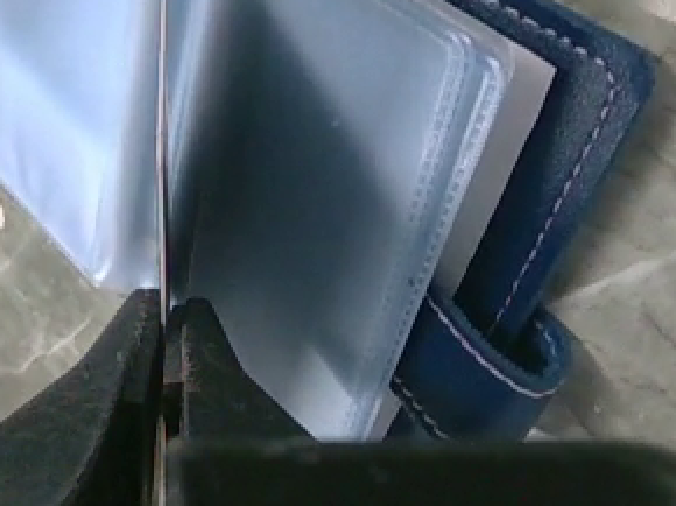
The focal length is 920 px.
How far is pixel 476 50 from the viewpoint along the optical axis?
11.7 centimetres

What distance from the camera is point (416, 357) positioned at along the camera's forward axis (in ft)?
0.46

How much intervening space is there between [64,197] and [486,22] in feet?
0.36

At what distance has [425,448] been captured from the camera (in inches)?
1.39

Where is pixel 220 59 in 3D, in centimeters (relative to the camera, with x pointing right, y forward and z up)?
(-2.1, 15.7, 3.4)

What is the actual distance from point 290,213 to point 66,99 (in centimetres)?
6.4

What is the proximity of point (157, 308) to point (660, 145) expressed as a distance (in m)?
0.07

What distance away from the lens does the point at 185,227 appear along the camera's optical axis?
17.3cm

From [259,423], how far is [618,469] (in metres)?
0.06

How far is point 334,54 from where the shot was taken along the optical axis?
0.445 ft

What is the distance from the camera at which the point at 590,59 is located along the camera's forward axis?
11.7 cm

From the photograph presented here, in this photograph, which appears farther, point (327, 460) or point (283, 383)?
point (283, 383)

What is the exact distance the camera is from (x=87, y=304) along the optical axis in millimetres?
234

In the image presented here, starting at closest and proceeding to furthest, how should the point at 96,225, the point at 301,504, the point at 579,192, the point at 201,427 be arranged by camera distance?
the point at 301,504, the point at 201,427, the point at 579,192, the point at 96,225

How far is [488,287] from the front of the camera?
13.6 cm

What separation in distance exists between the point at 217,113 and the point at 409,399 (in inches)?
2.32

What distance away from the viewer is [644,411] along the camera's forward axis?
0.14 meters

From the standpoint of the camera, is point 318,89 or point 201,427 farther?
point 318,89

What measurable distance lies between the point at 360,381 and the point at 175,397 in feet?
0.18

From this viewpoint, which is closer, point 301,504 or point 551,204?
point 301,504

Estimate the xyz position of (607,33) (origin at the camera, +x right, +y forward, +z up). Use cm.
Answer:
(3.3, 11.7, 2.7)

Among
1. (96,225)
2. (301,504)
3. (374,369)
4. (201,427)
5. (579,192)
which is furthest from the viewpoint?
(96,225)

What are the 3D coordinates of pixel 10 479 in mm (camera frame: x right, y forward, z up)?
(-27, 73, -19)
